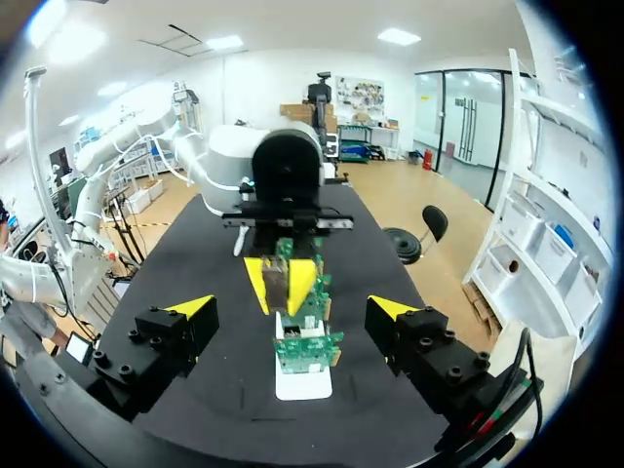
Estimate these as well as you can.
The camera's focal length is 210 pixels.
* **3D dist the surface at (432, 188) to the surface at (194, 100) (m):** 4.6
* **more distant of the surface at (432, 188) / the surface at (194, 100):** surface at (194, 100)
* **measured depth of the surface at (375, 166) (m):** 3.5
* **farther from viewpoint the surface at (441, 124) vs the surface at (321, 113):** surface at (441, 124)
